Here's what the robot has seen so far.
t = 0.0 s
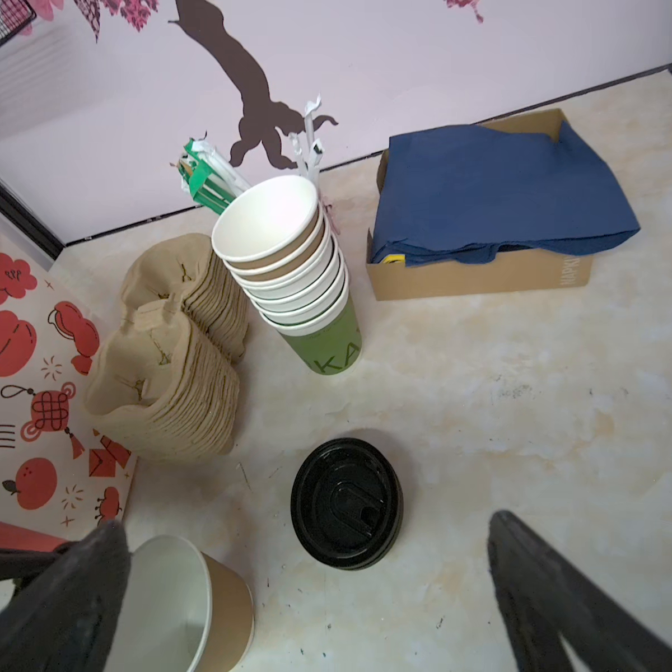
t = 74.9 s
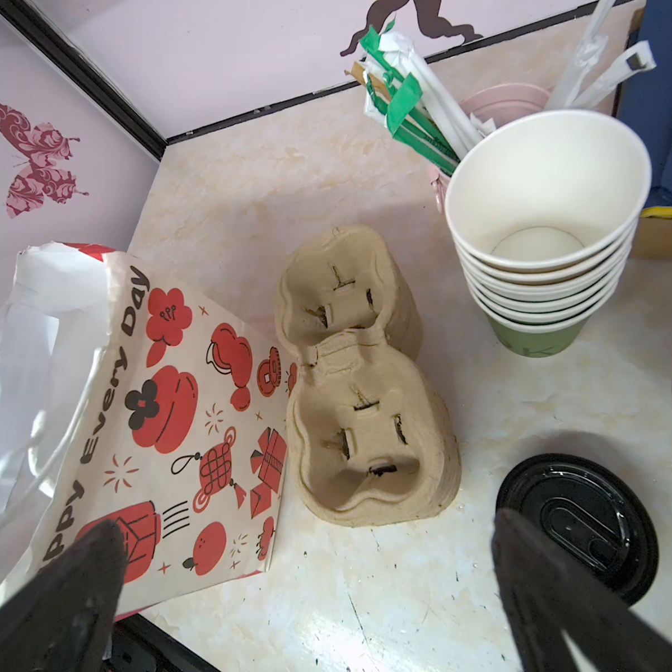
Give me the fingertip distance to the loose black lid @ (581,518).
~27.3 cm.
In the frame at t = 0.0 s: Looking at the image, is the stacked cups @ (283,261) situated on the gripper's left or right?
Left.
